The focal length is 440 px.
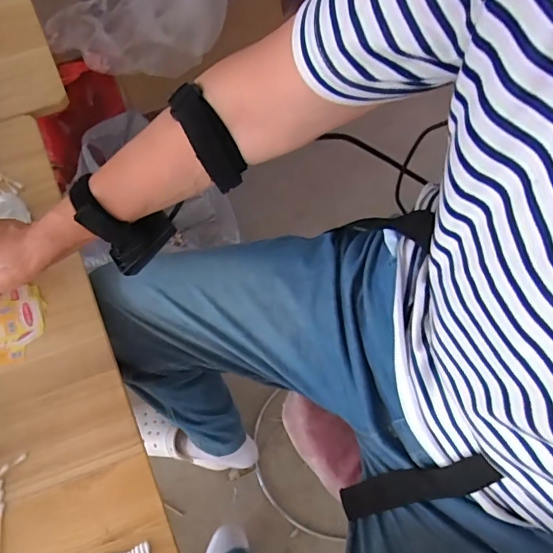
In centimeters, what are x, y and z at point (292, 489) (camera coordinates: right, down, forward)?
(3.1, 44.1, 87.7)

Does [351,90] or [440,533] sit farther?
[440,533]

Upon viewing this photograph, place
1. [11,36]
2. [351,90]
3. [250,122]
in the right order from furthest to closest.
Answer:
1. [11,36]
2. [250,122]
3. [351,90]

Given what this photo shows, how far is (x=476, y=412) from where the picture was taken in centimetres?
29.6

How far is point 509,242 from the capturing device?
24.8 cm

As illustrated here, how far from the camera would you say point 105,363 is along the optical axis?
17.50 inches

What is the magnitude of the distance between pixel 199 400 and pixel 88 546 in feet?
0.949

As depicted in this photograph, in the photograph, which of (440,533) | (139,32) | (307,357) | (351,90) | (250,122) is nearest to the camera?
(351,90)

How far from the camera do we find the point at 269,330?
479mm

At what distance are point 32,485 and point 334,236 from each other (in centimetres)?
40.4

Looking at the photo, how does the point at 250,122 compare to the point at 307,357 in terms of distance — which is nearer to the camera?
the point at 250,122

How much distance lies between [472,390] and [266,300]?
230mm

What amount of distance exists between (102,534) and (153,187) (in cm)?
31.8

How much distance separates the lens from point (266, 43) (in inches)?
12.78

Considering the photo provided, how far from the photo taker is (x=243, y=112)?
333 mm

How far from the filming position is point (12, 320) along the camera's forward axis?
45.0cm

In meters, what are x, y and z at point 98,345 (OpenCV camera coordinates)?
(-0.195, 0.076, 0.453)

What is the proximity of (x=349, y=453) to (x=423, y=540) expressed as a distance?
131mm

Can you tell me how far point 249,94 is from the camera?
0.325m

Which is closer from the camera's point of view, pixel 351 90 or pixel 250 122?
pixel 351 90

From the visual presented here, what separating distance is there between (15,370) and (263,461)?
1.973 feet

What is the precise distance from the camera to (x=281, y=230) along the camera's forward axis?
1.241m

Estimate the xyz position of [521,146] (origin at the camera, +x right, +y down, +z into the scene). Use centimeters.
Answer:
(10.7, -5.5, 23.4)
